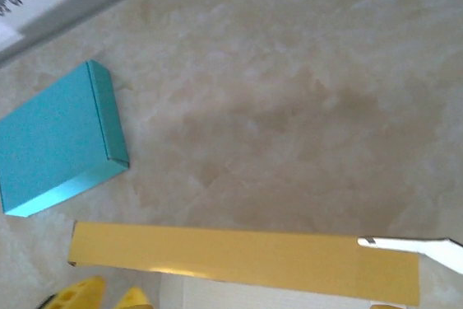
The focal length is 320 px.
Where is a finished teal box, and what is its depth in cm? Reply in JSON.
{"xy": [61, 146], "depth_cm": 38.8}
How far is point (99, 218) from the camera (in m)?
0.398
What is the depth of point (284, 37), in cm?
32.1
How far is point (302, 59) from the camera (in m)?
0.312
